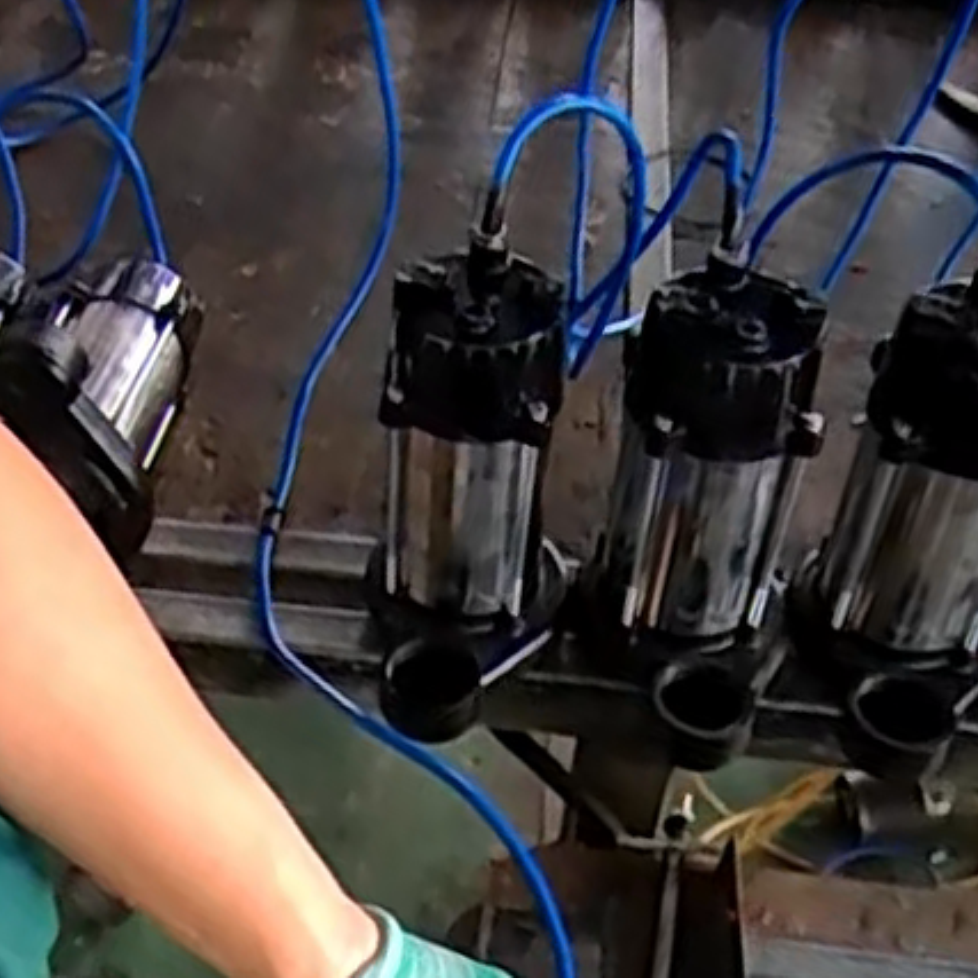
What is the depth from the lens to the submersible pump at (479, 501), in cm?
73.2
